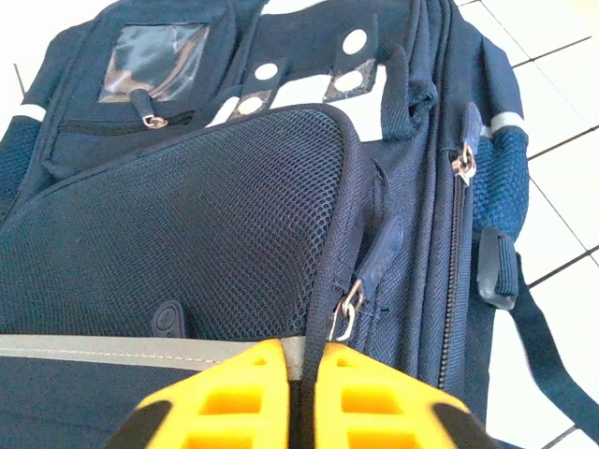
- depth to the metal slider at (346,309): 0.093 metres
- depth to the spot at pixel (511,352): 0.293 metres
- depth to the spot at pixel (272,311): 0.104 metres
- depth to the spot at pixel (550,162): 0.362 metres
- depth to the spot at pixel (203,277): 0.131 metres
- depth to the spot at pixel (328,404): 0.064 metres
